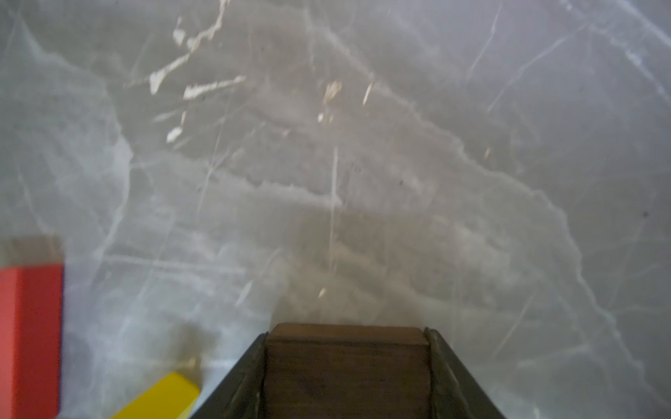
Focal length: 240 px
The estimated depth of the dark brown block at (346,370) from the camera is 3.0 in.
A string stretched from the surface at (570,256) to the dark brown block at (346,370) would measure 3.7 in.
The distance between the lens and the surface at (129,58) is 4.1 in.
